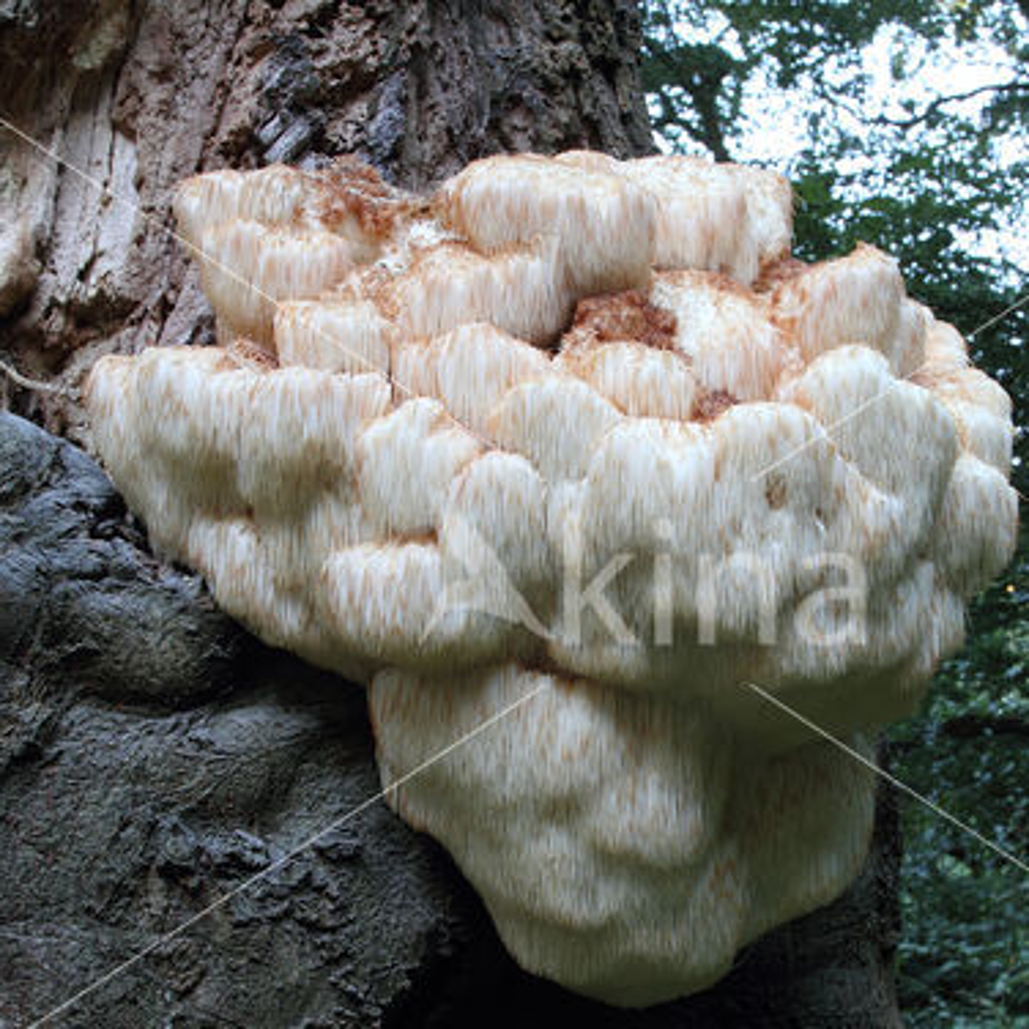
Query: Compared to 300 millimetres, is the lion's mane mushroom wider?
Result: Yes.
